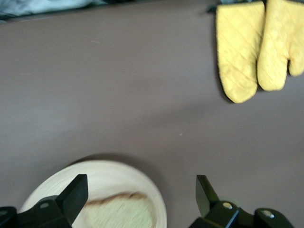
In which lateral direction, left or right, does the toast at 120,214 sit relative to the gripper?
left

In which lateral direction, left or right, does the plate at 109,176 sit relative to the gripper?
left

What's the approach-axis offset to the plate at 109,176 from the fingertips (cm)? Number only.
21.7

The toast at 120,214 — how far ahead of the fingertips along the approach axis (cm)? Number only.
21.2

